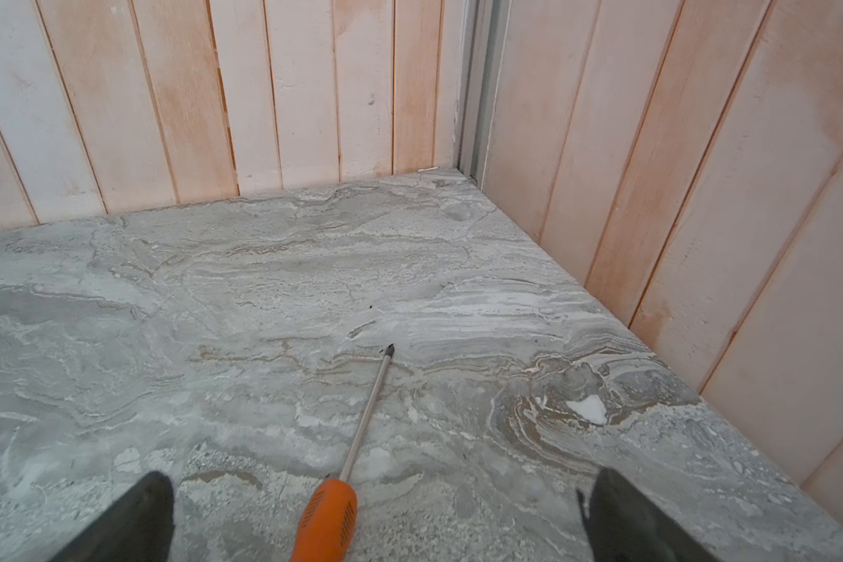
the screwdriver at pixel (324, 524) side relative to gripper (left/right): left
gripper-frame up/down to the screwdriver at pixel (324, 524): down: 9.0cm
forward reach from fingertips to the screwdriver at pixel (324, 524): 5.0cm
